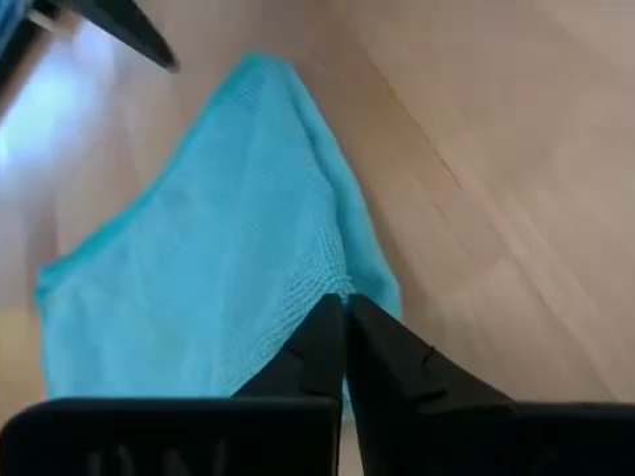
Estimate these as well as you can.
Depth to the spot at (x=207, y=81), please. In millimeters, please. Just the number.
227
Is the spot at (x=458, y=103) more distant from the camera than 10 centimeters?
yep
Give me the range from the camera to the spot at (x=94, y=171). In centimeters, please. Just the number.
28.0
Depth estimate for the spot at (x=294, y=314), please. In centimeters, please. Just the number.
14.4
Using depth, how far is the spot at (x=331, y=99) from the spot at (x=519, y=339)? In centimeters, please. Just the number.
11.1
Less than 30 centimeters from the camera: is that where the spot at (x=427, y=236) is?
yep
